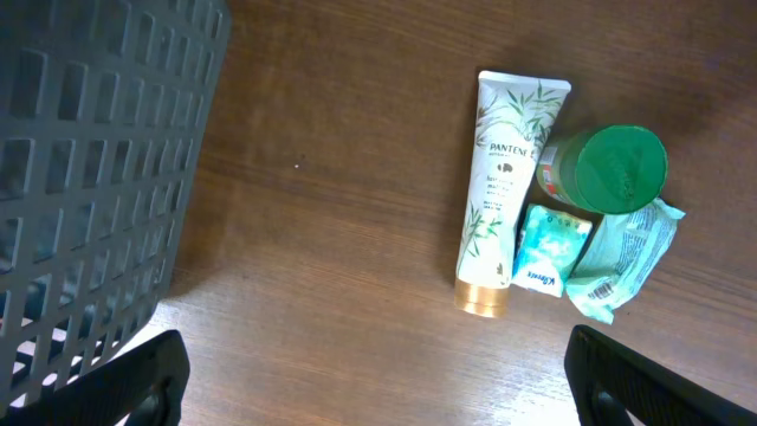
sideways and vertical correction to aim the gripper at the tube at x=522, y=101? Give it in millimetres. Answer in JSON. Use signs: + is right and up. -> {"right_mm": 121, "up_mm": 15}
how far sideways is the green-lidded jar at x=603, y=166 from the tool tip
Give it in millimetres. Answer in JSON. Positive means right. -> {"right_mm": 161}
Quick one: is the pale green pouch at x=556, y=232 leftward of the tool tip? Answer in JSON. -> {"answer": false}
